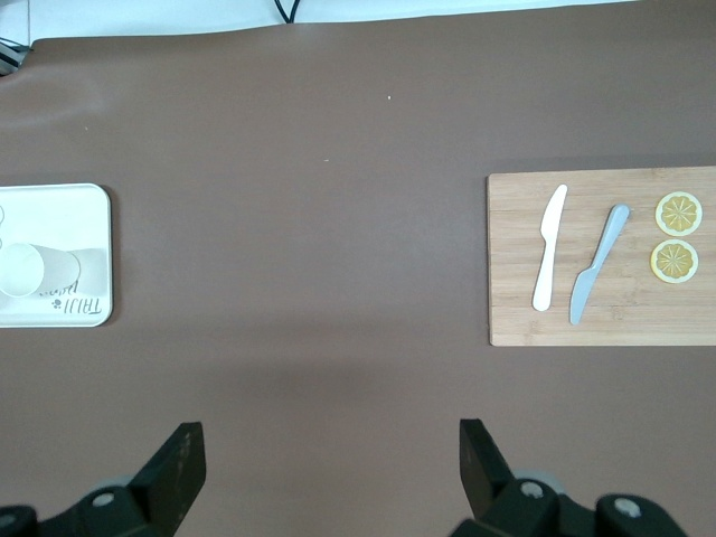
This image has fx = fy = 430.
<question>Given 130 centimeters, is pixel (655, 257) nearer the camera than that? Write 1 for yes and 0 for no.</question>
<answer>1</answer>
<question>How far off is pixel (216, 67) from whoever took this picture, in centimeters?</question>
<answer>65 centimeters</answer>
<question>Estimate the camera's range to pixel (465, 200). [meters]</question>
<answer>0.61 meters</answer>
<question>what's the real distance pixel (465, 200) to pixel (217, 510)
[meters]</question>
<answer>0.59 meters</answer>
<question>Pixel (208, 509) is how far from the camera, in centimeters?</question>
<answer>65 centimeters</answer>
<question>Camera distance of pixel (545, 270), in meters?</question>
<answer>0.59 meters</answer>
